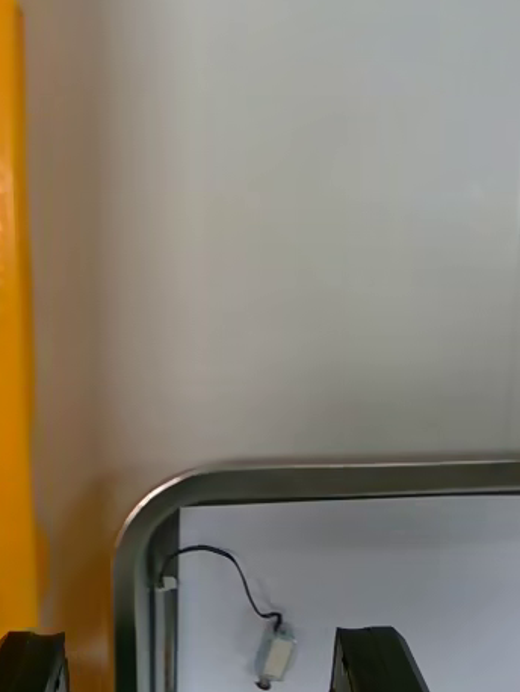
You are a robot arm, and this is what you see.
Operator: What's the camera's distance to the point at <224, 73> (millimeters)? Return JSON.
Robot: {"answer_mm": 235}
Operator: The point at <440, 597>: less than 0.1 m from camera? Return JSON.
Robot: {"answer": false}
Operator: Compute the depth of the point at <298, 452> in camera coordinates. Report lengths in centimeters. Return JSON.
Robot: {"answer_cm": 25.3}
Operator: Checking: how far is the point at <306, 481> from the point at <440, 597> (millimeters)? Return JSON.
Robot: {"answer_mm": 102}
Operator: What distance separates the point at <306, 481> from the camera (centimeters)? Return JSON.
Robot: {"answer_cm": 22.4}
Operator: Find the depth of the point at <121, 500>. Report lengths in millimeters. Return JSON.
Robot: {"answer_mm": 240}
